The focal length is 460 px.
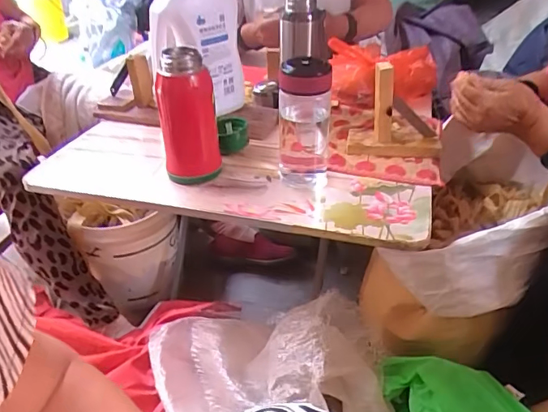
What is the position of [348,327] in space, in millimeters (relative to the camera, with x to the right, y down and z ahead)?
(132, 213, 802)

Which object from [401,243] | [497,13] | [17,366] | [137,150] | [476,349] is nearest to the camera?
[17,366]

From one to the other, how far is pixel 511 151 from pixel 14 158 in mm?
928

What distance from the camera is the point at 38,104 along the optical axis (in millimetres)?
1167

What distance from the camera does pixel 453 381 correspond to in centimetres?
68.2

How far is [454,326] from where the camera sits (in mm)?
712

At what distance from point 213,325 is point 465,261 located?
0.41 m

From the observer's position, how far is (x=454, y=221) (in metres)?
0.78

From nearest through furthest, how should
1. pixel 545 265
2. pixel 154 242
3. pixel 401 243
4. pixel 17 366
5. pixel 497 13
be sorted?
pixel 17 366 < pixel 401 243 < pixel 545 265 < pixel 154 242 < pixel 497 13

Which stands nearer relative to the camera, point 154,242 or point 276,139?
point 276,139

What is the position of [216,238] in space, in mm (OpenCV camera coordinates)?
(-170, 98, 1363)

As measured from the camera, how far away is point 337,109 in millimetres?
932

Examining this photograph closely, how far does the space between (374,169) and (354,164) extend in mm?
32

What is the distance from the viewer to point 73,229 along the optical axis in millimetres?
1030

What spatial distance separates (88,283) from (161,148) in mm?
338

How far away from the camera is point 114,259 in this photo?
1.07m

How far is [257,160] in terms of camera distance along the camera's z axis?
29.55 inches

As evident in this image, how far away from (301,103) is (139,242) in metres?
0.58

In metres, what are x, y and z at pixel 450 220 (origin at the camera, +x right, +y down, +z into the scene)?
(0.302, 0.024, 0.781)

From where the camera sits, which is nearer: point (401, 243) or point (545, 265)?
point (401, 243)

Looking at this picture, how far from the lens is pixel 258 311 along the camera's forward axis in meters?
1.08

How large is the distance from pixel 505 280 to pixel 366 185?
24.9cm
